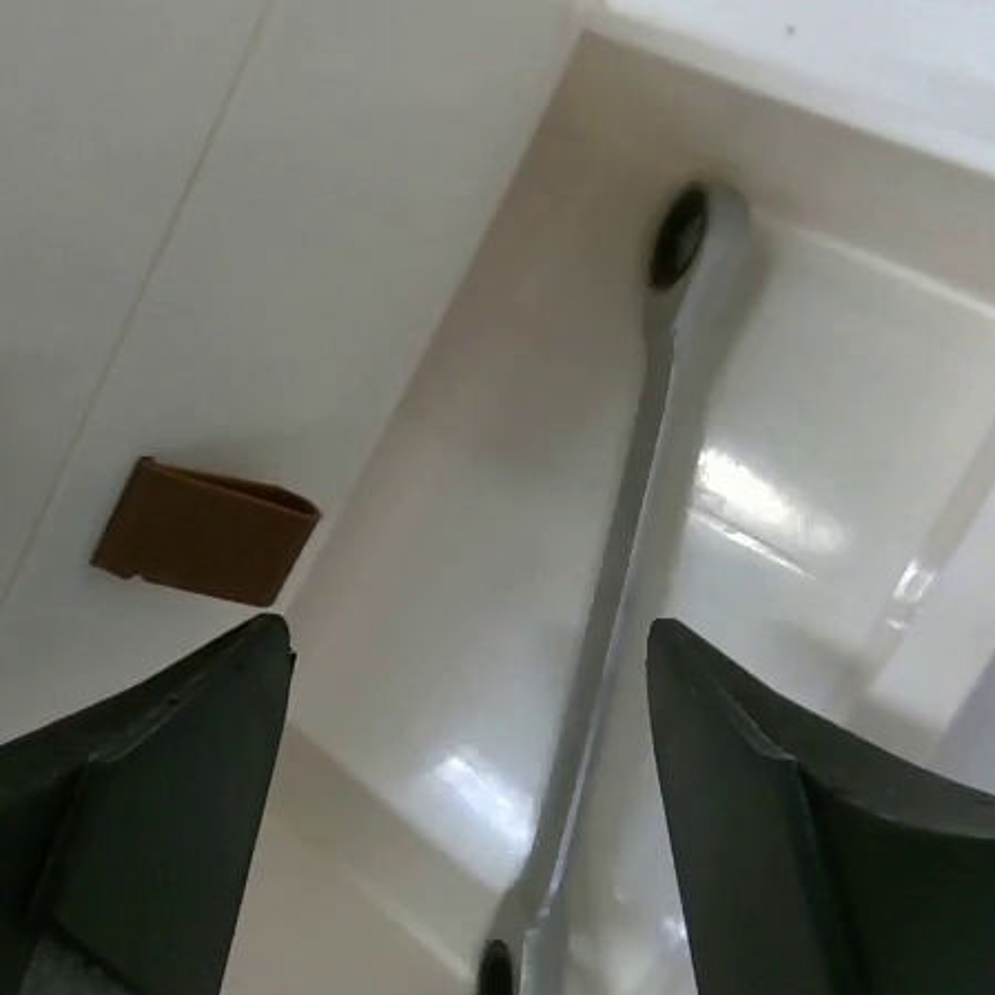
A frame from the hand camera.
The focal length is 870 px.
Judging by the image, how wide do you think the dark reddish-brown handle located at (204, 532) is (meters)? 0.022
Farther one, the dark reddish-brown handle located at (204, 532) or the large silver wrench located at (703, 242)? large silver wrench
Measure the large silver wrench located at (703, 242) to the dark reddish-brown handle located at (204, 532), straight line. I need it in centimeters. 14.8
